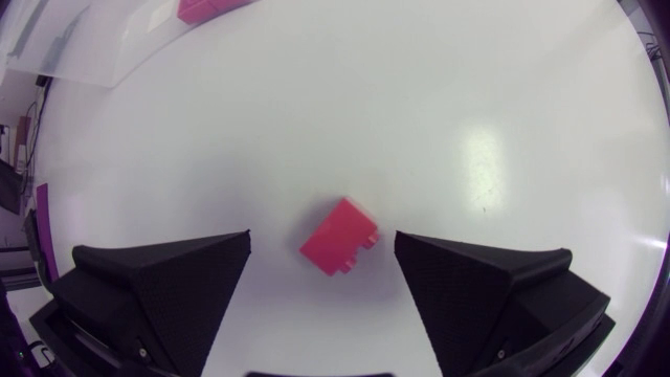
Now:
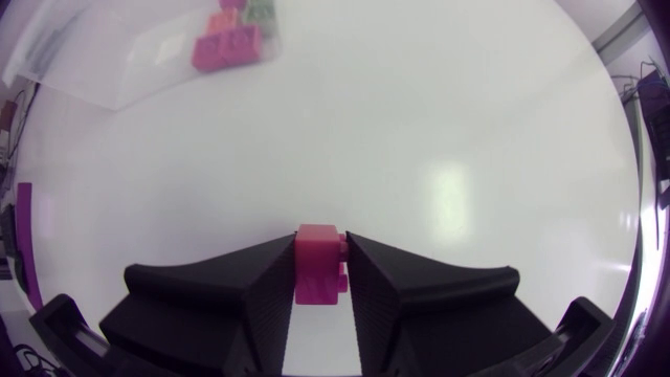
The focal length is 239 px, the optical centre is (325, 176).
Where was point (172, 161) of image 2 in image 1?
[162, 120]
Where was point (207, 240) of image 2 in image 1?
[198, 202]
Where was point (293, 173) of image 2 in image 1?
[294, 108]
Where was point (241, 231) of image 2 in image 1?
[234, 187]
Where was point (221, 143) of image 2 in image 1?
[211, 90]
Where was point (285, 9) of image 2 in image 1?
out of view
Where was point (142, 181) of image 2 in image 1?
[135, 148]
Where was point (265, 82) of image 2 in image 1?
[258, 19]
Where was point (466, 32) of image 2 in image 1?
out of view
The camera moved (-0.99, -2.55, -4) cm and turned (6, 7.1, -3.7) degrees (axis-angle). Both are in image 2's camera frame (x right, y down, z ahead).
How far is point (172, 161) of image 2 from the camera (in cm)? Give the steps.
In image 1: (162, 120)
Lens distortion: too large to triangulate
Depth ≈ 18.4 cm
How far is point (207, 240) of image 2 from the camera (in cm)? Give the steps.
In image 1: (198, 202)
Lens distortion: too large to triangulate
Depth ≈ 17.0 cm
